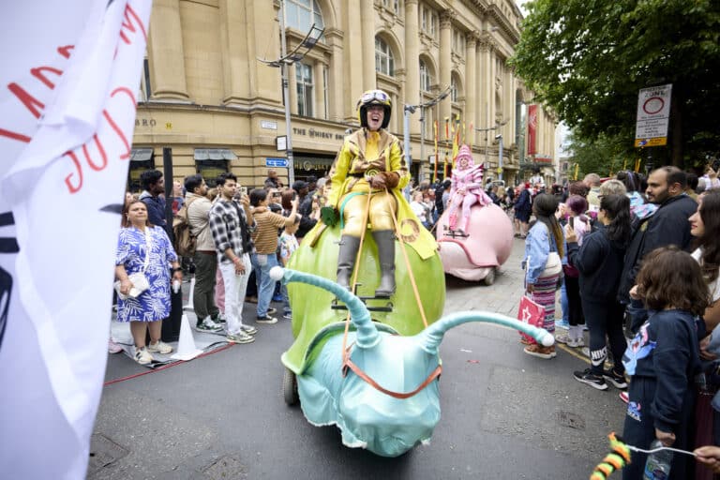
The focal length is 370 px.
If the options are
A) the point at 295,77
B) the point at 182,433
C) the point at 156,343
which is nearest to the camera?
the point at 182,433

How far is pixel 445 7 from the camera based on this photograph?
90.1ft

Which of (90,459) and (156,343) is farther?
(156,343)

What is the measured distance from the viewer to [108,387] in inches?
140

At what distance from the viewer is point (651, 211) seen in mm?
3369

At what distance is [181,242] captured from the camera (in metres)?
5.30

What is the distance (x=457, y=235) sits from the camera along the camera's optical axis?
23.0 ft

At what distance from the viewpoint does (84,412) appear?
2.85 ft

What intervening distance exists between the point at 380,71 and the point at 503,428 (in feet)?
75.6

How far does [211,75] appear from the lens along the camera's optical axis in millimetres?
14359

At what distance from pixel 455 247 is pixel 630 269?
374cm

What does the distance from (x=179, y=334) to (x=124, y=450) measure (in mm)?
1936

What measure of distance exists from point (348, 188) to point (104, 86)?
2501 mm

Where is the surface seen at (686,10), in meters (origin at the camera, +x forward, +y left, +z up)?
(7.22, -6.38, 4.47)

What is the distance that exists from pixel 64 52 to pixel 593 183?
700cm

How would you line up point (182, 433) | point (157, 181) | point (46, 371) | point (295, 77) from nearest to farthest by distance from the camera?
point (46, 371)
point (182, 433)
point (157, 181)
point (295, 77)

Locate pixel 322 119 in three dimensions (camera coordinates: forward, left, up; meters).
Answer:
(18.11, 1.81, 5.90)

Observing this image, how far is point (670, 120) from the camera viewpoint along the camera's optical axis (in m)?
9.91

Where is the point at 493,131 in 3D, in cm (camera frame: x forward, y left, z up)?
(3731, -1348, 1092)

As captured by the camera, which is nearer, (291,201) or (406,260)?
(406,260)

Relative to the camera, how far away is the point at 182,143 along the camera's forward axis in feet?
44.7

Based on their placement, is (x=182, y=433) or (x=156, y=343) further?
(x=156, y=343)

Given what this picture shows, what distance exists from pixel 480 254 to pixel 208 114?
11796 mm
